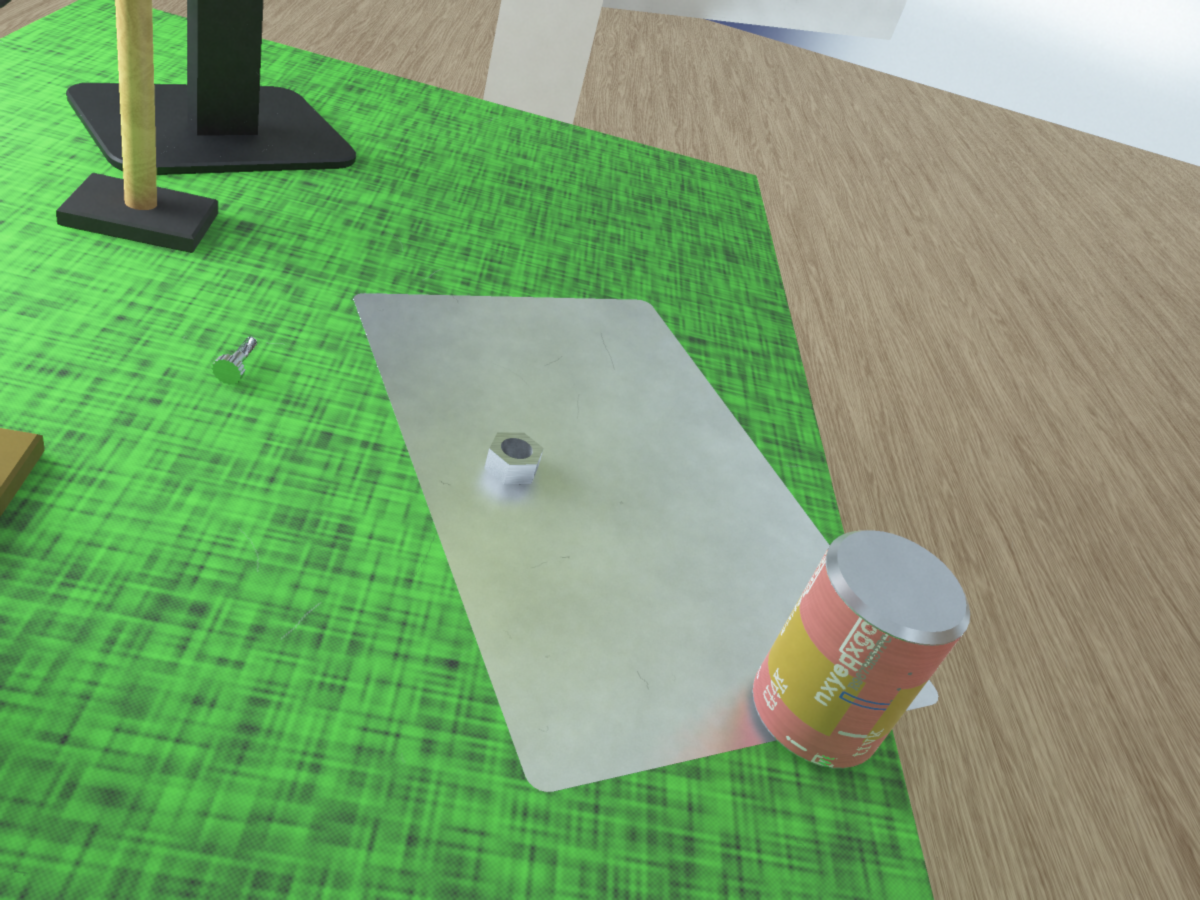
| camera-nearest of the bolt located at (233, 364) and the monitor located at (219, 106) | The bolt |
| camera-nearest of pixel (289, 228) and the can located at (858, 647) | The can located at (858, 647) |
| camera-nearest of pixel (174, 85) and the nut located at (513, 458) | The nut located at (513, 458) |
